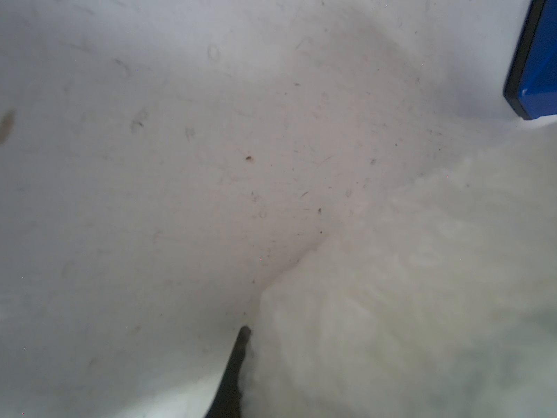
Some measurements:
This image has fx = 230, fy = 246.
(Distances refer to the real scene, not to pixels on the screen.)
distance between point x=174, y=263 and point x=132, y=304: 1.7 centimetres
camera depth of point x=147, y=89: 6.3 centimetres
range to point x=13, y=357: 6.0 centimetres
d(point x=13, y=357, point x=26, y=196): 4.3 centimetres
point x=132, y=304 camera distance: 7.4 centimetres
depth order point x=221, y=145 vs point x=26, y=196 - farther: point x=221, y=145
